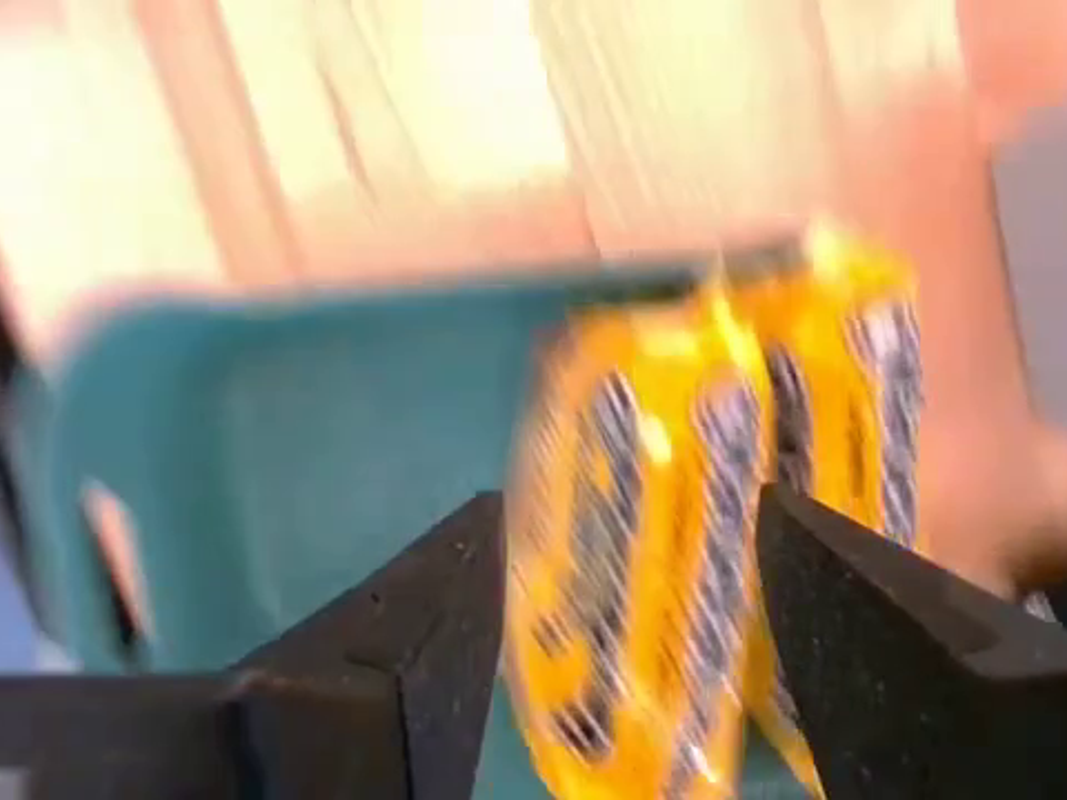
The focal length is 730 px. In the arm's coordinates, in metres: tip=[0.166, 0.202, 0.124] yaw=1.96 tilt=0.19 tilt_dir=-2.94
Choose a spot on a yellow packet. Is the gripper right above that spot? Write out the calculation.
Yellow packet: pixel (687, 512)
Going straight down, the gripper lands at: (575, 386)
Error right in the picture: about 0.022 m
Error up in the picture: about -0.018 m
Picture right, in the arm's axes = (cos(yaw), sin(yaw)) = (cos(1.96), sin(1.96)) = (-0.379, 0.925)
Picture up, in the arm's axes = (-sin(yaw), cos(yaw)) = (-0.925, -0.379)
Move = error right * picture right + error up * picture up = 0.022 * (-0.379, 0.925) + (-0.018) * (-0.925, -0.379) = (0.008, 0.027) m
Target = tip + move = (0.166, 0.202) + (0.008, 0.027) = (0.174, 0.229) m
Distance to move = sqrt(0.008^2 + 0.027^2) = 0.028 m
Lined up (within 0.02 m)? 0.028 >= 0.02, so no
